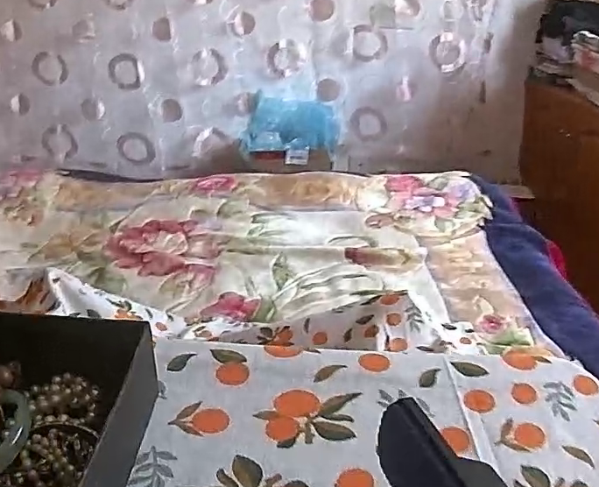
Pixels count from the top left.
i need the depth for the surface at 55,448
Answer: Seen from the camera, the surface at 55,448 lies at a depth of 23.8 centimetres.
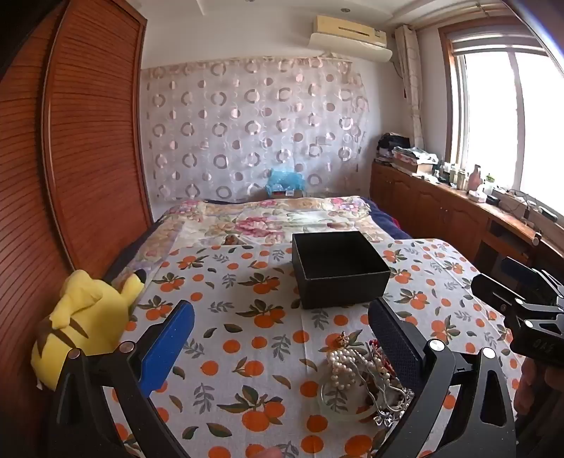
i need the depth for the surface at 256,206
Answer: Seen from the camera, the surface at 256,206 lies at a depth of 145.5 centimetres.
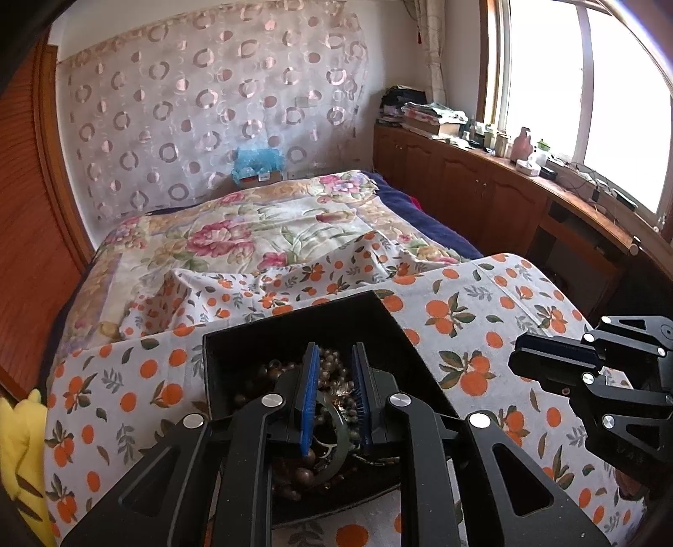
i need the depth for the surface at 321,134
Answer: Seen from the camera, the surface at 321,134 lies at a depth of 173.0 centimetres.
